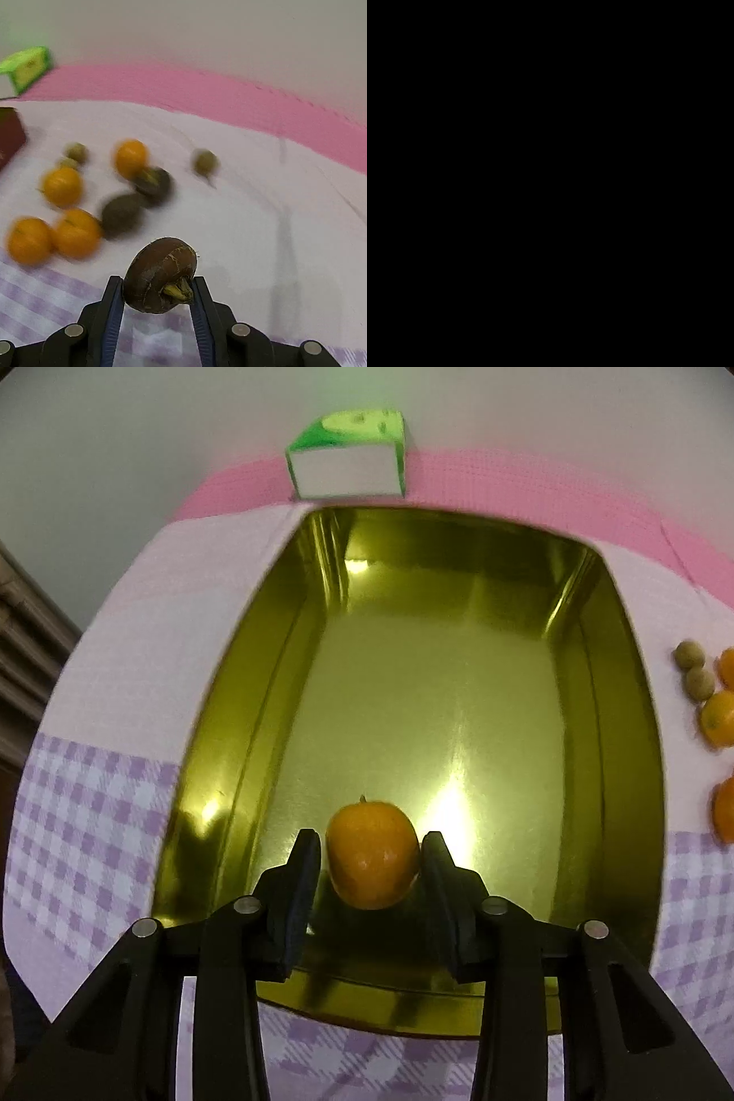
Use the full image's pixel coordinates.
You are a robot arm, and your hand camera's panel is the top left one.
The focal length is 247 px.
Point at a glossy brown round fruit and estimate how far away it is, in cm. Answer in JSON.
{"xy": [161, 279], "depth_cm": 10.3}
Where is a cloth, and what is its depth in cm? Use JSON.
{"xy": [298, 229], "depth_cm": 20.3}
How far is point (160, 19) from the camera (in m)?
0.310
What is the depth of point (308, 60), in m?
0.282
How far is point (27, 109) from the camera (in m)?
0.331
